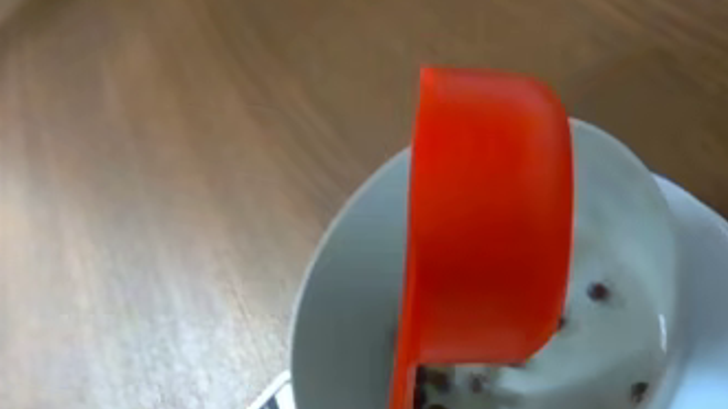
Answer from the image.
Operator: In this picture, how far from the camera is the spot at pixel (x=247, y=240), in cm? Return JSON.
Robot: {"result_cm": 40.7}
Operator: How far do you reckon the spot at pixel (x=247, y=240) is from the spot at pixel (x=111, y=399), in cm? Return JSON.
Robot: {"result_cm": 11.9}
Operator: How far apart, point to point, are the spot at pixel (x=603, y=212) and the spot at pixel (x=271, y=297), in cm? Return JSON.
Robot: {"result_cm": 20.6}
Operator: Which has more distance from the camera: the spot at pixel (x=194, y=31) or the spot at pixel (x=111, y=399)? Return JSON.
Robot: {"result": "spot at pixel (x=194, y=31)"}
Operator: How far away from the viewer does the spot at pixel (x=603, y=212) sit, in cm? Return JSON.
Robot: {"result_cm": 20.9}
